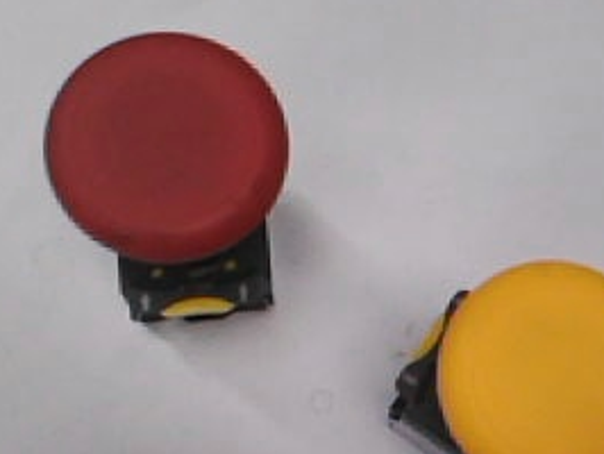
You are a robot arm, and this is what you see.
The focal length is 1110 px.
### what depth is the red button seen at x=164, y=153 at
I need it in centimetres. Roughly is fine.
Around 18 centimetres.

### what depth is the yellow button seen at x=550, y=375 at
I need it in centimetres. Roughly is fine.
Around 18 centimetres.

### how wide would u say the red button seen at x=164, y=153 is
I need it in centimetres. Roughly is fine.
Around 4 centimetres.

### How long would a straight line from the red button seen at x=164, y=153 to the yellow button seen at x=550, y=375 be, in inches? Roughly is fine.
Around 3 inches.

